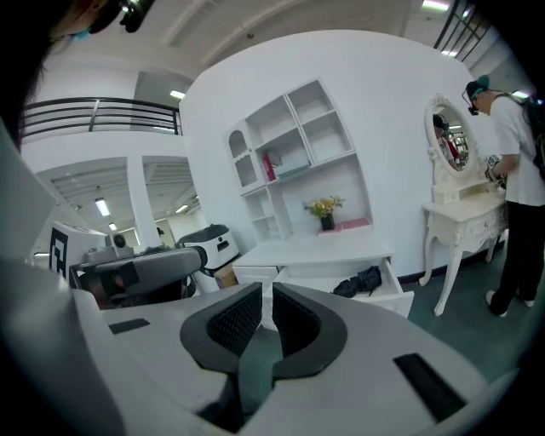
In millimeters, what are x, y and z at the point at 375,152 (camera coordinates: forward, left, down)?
(711, -736, -463)

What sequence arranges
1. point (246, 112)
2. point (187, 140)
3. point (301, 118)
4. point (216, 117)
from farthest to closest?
point (187, 140), point (216, 117), point (246, 112), point (301, 118)

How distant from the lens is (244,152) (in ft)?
3.361

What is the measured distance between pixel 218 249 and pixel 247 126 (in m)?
1.192

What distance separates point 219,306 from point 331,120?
1.160m

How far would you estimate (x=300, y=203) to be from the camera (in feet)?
3.864

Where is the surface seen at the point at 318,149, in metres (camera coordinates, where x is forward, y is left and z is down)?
(0.986, -0.390, -0.583)

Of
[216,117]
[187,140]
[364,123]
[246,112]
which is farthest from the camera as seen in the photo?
[187,140]

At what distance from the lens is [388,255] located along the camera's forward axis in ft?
1.431

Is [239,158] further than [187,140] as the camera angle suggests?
No

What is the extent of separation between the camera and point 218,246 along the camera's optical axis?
4.121 feet

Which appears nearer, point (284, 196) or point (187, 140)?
point (284, 196)

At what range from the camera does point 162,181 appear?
2320 mm

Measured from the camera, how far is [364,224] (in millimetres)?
808

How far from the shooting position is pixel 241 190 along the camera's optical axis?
45.14 inches

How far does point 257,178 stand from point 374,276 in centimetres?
99.4

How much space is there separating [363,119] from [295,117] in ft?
1.633

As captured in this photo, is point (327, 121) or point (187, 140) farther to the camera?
point (187, 140)

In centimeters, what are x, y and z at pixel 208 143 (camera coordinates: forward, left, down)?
(151.0, 86.6, -101.6)

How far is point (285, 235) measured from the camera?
1123 millimetres

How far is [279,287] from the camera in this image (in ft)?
0.315

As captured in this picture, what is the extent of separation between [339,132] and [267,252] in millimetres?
1125

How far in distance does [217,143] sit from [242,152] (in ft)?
2.092
